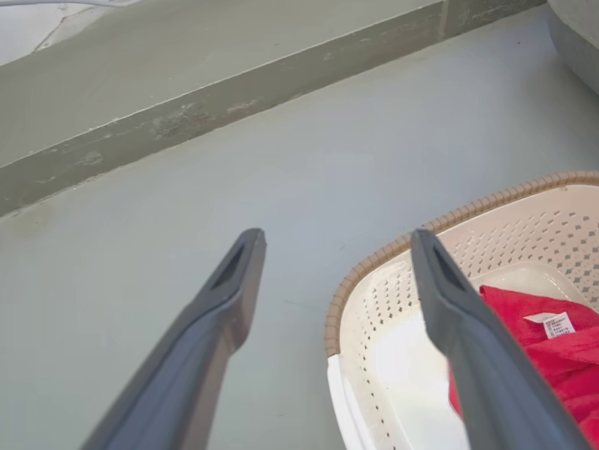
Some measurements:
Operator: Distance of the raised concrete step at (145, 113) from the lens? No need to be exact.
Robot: 50 cm
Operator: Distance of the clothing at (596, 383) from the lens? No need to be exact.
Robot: 27 cm
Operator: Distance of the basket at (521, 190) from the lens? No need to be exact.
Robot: 29 cm
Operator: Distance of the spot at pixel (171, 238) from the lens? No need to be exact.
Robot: 49 cm
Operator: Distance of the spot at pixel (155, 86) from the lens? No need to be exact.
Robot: 52 cm
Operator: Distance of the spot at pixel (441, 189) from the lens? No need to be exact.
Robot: 46 cm
